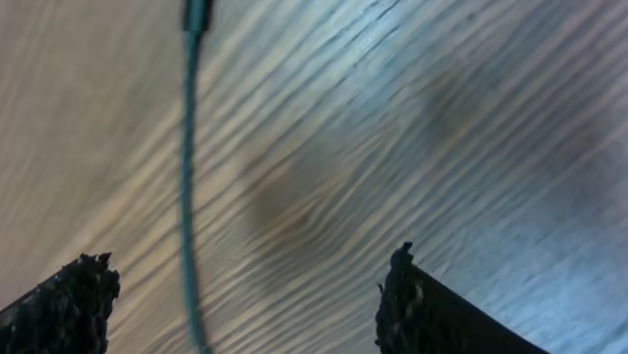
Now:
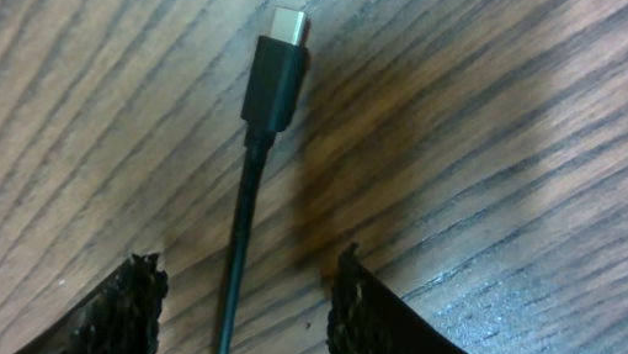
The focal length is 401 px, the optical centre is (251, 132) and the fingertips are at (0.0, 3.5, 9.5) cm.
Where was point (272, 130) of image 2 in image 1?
[196, 30]
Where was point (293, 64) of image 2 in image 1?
out of view
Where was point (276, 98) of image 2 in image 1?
[193, 11]
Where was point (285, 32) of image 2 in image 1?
out of view
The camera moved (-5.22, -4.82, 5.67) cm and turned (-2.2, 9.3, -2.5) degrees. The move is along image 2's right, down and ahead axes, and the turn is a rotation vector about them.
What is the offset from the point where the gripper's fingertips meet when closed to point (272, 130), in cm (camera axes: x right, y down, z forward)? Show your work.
Same point in image 1: (196, 30)
Lens distortion: small
Without the rotation = (196, 30) rotated by (2.2, -9.3, 2.5) degrees = (132, 6)
Parallax in x = 132 - 272 = -140 px
Pixels from centre = 132 - 251 = -119 px
Depth = (focal length * move right - pixels from centre * move ahead) / parallax = (401 * (-5.22) - (-119) * 5.67) / (-140) = (-2093.22 - (-674.73)) / (-140) = -1418.49 / (-140) = 10.1 cm
Right of the camera = (x - centre x) * depth / focal length = (272 - 251) * 10.1 / 401 = 0.5 cm
Down from the camera = (y - centre y) * depth / focal length = (130 - 132) * 10.1 / 401 = -0.1 cm
Offset = (right, down, depth) - fingertips = (0.5, -0.1, 10.1) - (0.0, 3.5, 9.5) = (0.5, -3.6, 0.6) cm
Would closing now pinch that exact spot? no
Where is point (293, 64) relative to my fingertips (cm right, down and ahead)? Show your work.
Same point in image 1: out of view, so can't triangulate
Depth by eye: about 9.2 cm
Right of the camera = (x - centre x) * depth / focal length = (293 - 251) * 9.2 / 401 = 1.0 cm
Down from the camera = (y - centre y) * depth / focal length = (64 - 132) * 9.2 / 401 = -1.6 cm
Offset = (right, down, depth) - fingertips = (1.0, -1.6, 9.2) - (0.0, 3.5, 9.5) = (1.0, -5.1, -0.3) cm
Would closing now pinch that exact spot? no
